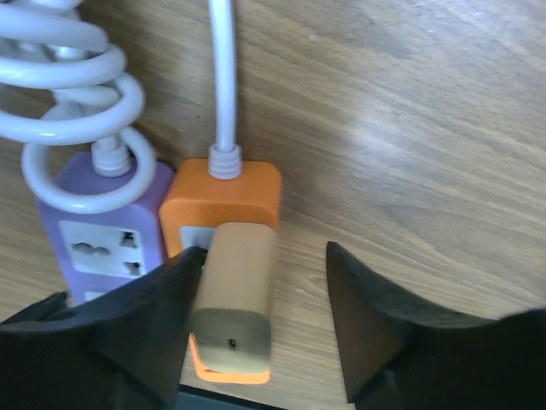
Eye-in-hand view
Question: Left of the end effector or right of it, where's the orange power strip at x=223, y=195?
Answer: Left, I think.

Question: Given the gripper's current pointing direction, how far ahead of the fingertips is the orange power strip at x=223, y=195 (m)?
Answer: Something like 0.01 meters.

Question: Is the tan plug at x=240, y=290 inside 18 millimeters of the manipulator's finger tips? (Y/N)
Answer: N

